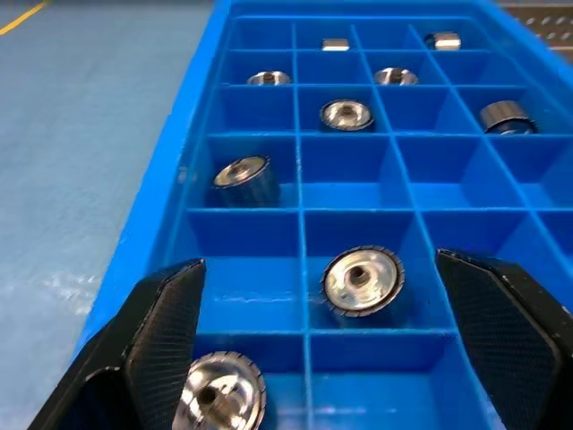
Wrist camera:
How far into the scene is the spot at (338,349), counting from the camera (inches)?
5.2 inches
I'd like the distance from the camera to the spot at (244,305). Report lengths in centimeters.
16.7 centimeters
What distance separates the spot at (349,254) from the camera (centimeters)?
15.8 centimeters
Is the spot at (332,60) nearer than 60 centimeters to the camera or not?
yes
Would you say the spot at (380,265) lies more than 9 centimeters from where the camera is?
yes
